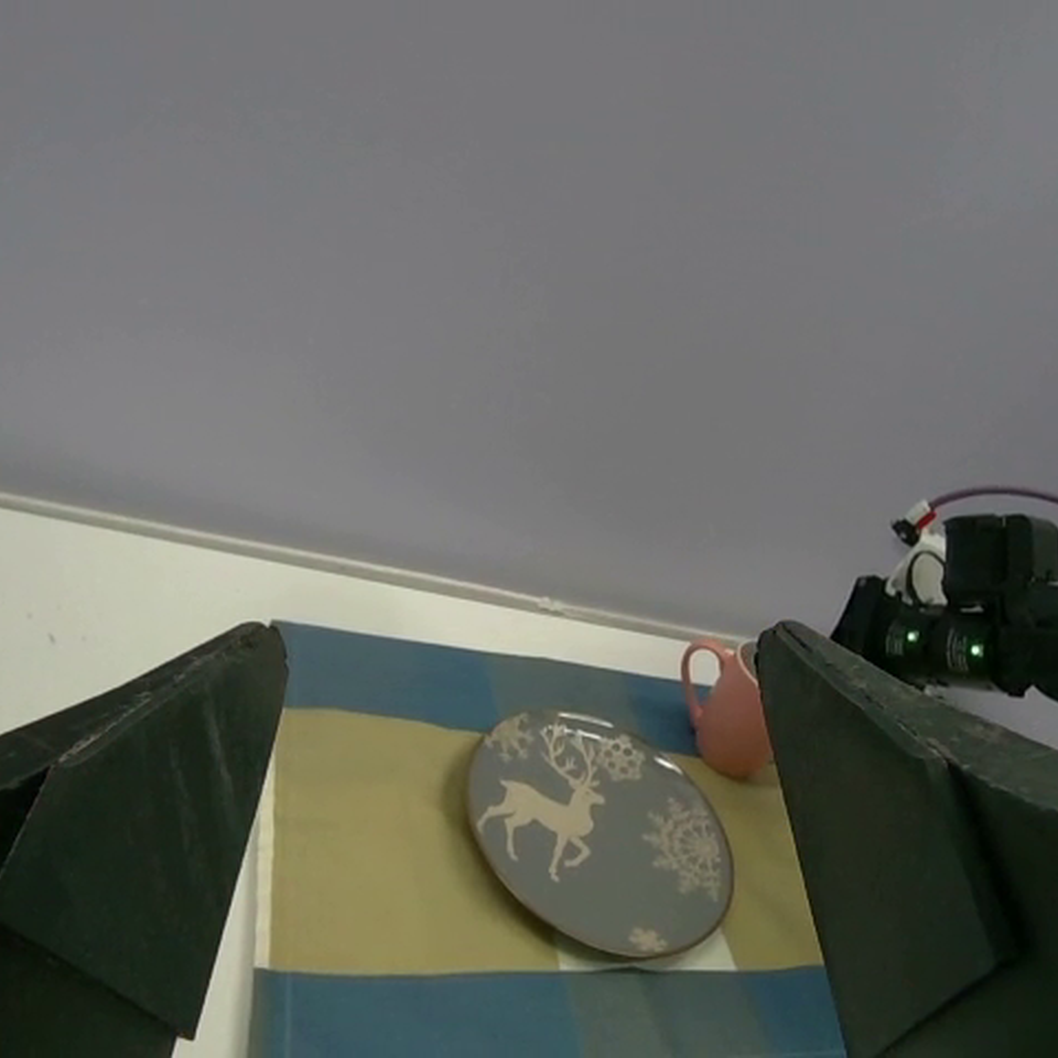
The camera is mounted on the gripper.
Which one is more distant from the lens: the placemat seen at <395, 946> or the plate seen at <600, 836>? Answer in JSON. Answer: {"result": "plate"}
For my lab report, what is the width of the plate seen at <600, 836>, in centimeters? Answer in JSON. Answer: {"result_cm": 20.9}
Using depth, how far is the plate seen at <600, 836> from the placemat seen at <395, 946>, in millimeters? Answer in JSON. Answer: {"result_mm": 180}
